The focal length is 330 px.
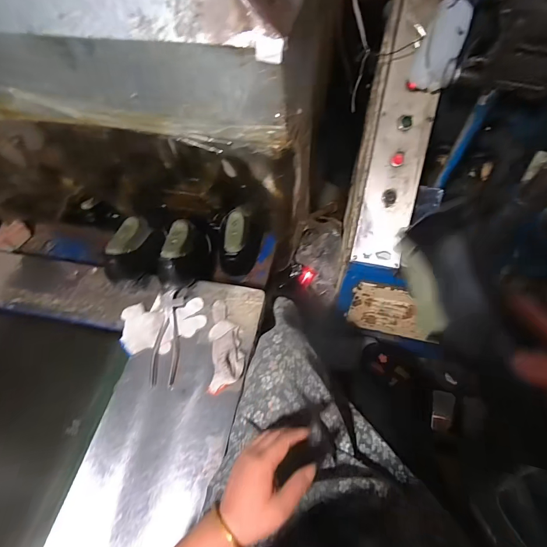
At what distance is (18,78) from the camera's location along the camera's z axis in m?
0.51

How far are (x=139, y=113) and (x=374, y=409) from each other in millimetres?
1207

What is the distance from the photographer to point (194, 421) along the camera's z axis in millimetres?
562

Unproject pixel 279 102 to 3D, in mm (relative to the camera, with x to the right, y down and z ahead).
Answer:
(10, -238, 456)

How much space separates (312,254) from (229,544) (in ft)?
2.79

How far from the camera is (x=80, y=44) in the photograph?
1.422 ft

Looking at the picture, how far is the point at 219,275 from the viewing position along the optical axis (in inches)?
31.92

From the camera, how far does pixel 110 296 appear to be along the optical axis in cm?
70.5

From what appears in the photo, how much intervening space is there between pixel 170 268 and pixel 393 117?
639 millimetres

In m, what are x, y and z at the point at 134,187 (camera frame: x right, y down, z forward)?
(-0.342, -0.213, 0.820)

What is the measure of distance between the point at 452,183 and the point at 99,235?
1114 mm

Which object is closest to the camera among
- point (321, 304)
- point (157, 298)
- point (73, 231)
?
point (157, 298)

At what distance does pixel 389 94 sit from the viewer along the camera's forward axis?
2.636 ft

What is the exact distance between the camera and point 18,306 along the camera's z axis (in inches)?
27.77

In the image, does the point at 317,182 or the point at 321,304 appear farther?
the point at 317,182

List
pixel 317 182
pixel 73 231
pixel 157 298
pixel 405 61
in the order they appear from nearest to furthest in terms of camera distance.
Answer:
1. pixel 157 298
2. pixel 405 61
3. pixel 73 231
4. pixel 317 182

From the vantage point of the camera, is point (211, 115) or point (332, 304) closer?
point (211, 115)

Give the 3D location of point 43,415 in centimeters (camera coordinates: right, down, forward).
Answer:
(-49.8, 30.8, 72.5)

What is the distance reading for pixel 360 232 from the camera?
859 millimetres

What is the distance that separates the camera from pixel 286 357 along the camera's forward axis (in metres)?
0.56

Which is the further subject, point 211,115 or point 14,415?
point 14,415

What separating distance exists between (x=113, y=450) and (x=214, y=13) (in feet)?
2.09

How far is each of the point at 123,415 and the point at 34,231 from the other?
621 mm
